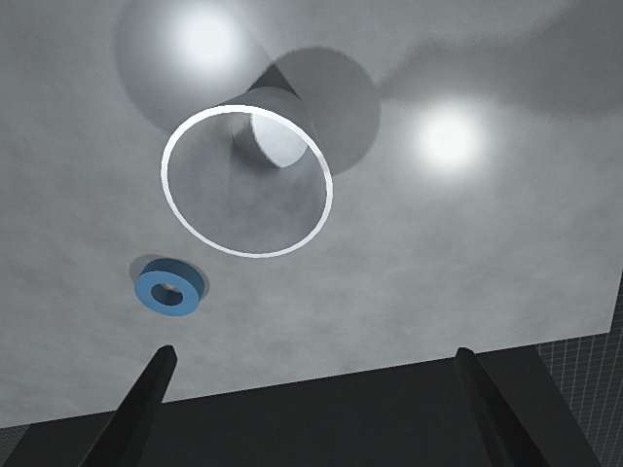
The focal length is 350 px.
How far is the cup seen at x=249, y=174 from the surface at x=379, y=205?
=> 113mm
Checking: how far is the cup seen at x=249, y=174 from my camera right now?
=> 264mm
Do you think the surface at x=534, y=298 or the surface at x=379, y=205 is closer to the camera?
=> The surface at x=379, y=205
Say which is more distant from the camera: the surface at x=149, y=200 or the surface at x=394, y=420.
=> The surface at x=394, y=420
